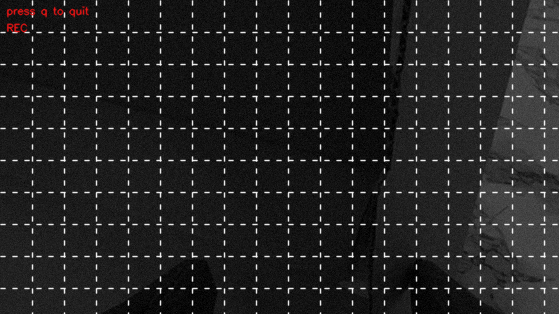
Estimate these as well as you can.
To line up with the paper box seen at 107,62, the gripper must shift left.
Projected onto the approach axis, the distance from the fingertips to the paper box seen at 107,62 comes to 144 millimetres.
